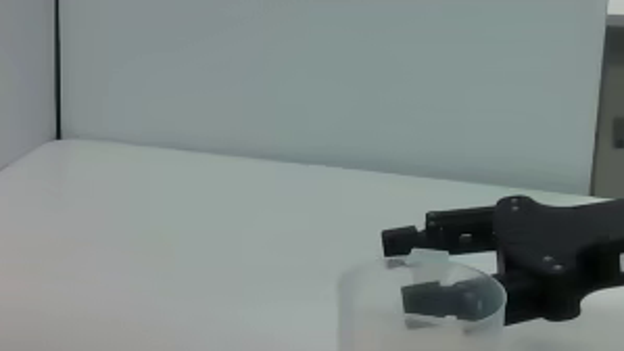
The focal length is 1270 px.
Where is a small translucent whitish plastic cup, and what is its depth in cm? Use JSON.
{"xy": [426, 312], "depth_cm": 52.2}
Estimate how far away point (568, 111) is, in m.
0.869
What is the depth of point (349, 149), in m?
0.914
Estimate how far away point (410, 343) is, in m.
0.512
